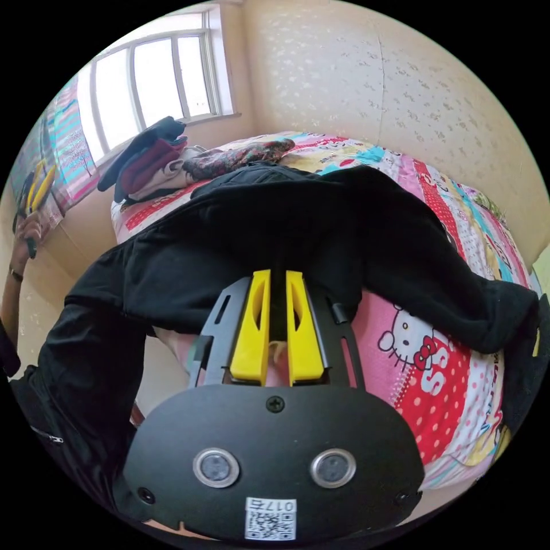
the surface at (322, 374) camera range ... 6.1 cm
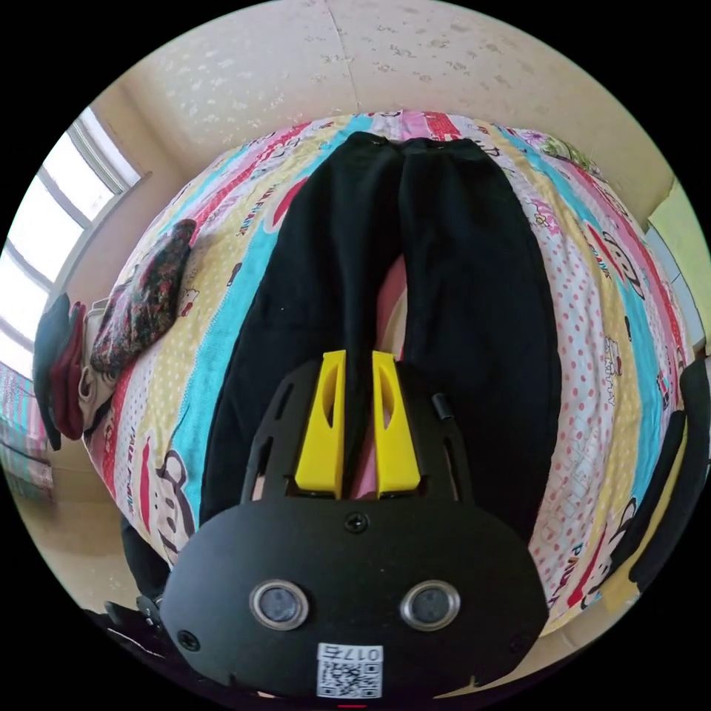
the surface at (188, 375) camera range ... 23.7 cm
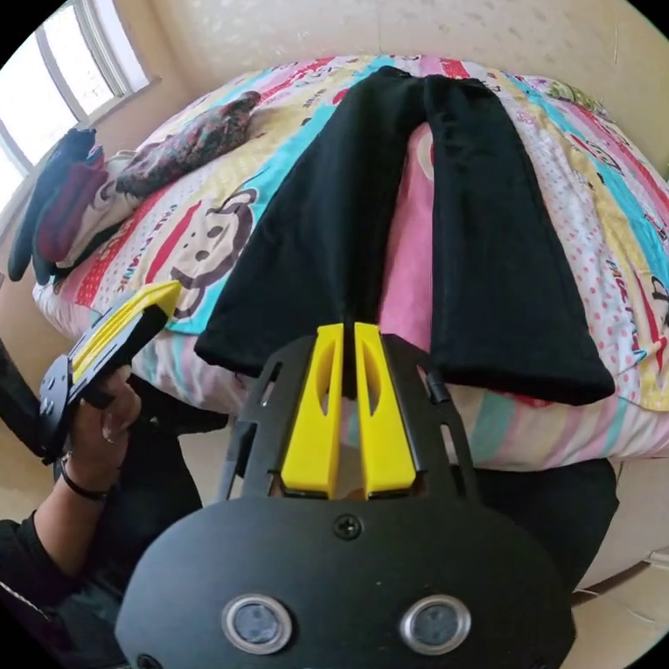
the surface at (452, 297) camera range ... 16.7 cm
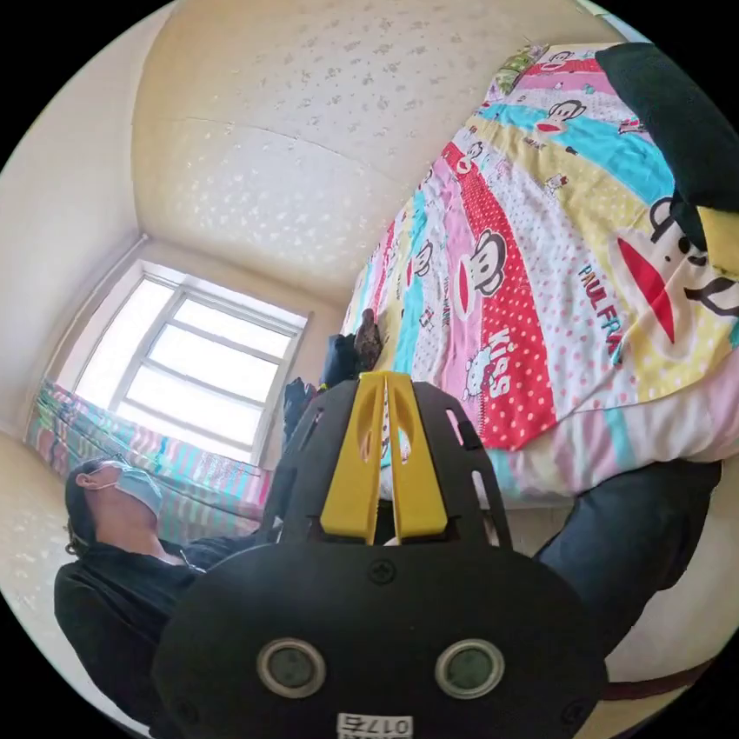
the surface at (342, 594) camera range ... 3.8 cm
